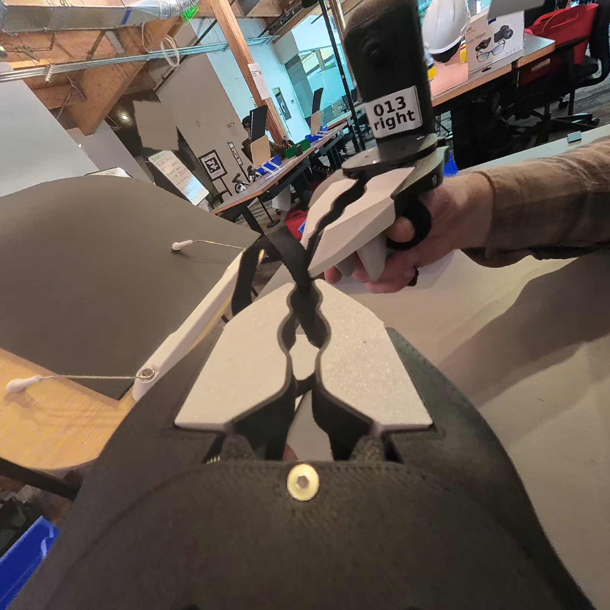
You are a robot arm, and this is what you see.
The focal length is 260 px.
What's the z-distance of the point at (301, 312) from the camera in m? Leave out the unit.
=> 0.13
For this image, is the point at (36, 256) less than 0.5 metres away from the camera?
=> yes
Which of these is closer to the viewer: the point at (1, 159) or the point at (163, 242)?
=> point at (163, 242)
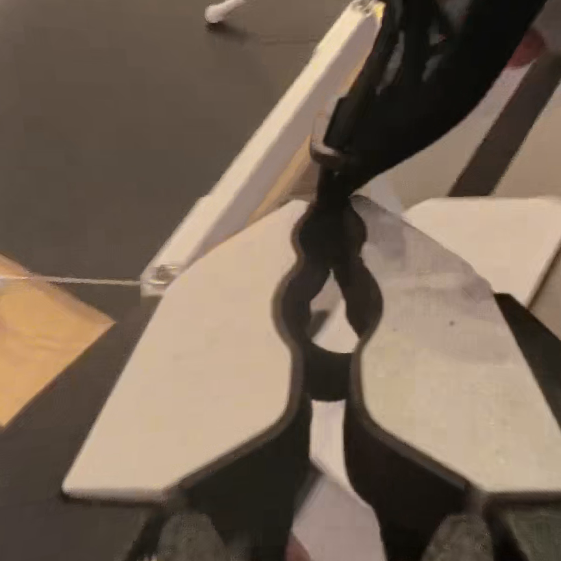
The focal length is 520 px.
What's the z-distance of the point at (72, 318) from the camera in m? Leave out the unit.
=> 0.24
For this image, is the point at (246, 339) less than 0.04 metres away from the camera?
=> no
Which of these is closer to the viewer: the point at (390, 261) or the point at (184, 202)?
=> point at (390, 261)
